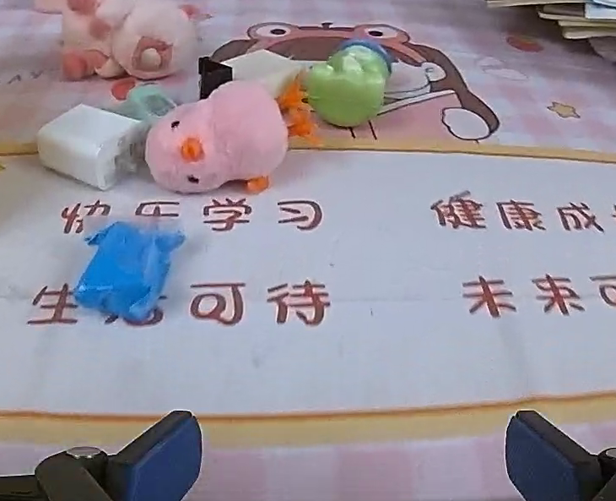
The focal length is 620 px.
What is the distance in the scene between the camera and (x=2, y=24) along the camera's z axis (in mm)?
550

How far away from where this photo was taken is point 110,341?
10.18 inches

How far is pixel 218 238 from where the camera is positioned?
1.030 ft

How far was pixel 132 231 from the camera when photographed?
278 mm

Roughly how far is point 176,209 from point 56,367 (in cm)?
11.5

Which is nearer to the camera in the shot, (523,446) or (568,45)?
(523,446)

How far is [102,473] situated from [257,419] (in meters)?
0.136

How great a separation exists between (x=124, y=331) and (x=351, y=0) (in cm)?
47.9

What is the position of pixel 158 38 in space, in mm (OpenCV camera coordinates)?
(-106, -148, 418)

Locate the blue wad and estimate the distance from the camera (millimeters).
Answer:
[127,268], 262 millimeters

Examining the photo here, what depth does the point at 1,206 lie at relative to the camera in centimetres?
32.5

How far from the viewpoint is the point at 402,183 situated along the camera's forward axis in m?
0.360

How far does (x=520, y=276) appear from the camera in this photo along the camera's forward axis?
0.996 ft

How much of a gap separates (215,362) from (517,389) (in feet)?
0.414

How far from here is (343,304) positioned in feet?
0.929

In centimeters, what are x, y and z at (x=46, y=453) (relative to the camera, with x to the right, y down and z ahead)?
(-9.9, 7.5, 21.4)

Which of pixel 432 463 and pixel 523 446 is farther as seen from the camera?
pixel 432 463
